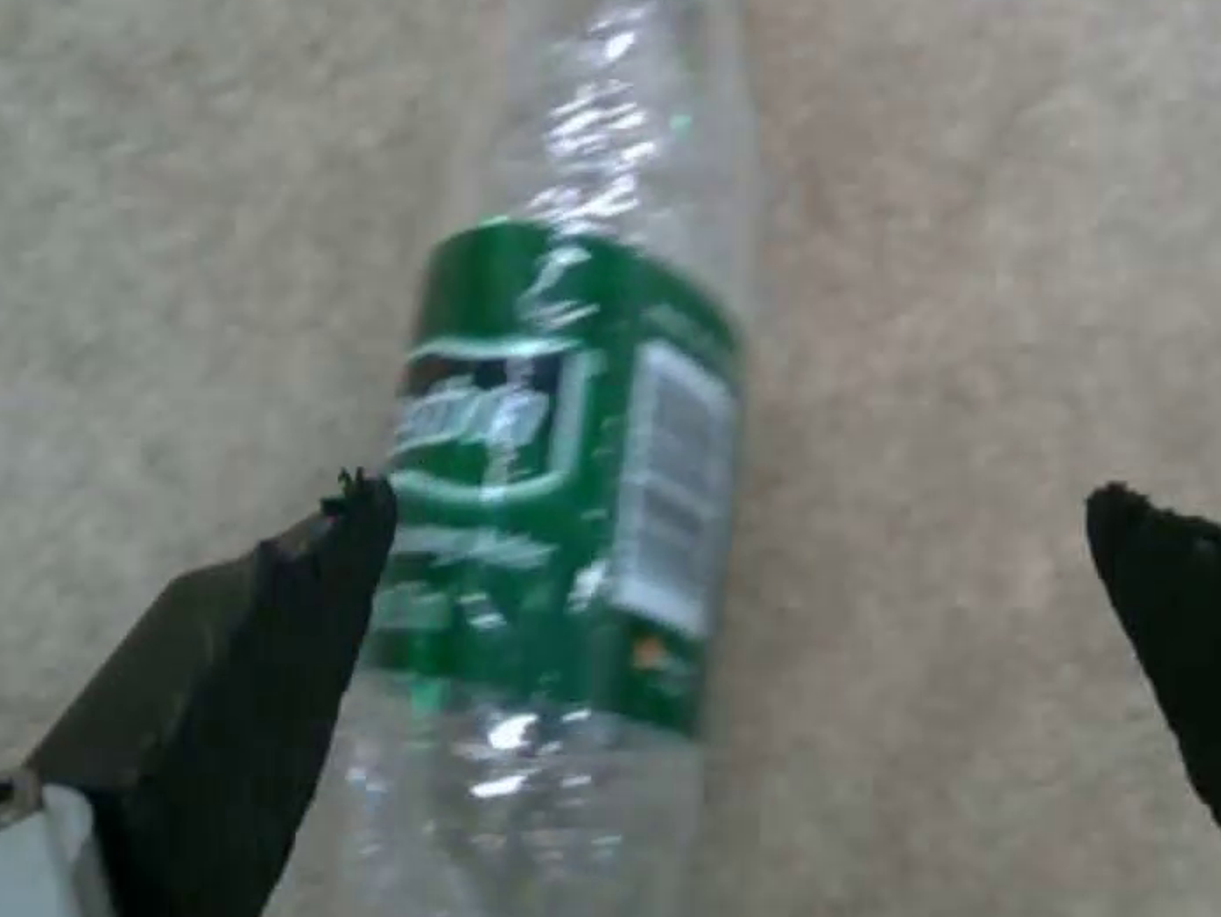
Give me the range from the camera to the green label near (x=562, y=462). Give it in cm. 13.8
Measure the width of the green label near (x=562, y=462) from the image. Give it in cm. 5.9
